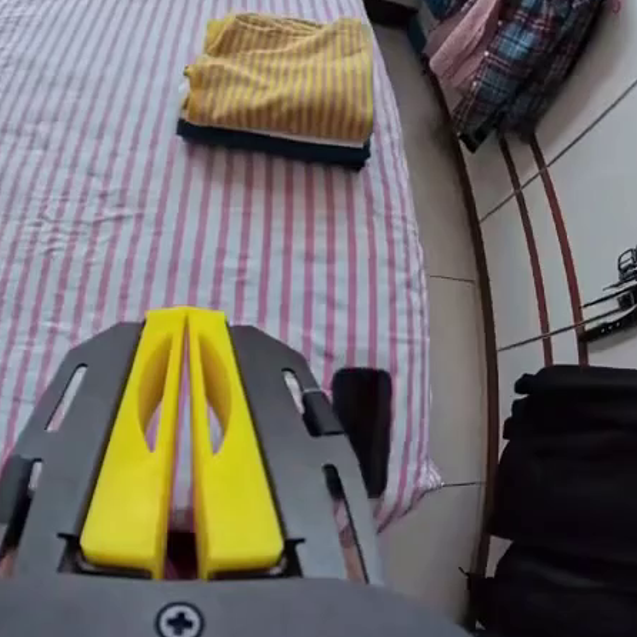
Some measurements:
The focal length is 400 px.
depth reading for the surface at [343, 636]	4.7 cm
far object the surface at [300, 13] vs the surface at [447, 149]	The surface at [447, 149]
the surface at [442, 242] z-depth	152.6 cm
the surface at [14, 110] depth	57.9 cm
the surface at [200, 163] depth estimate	66.3 cm
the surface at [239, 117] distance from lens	61.3 cm
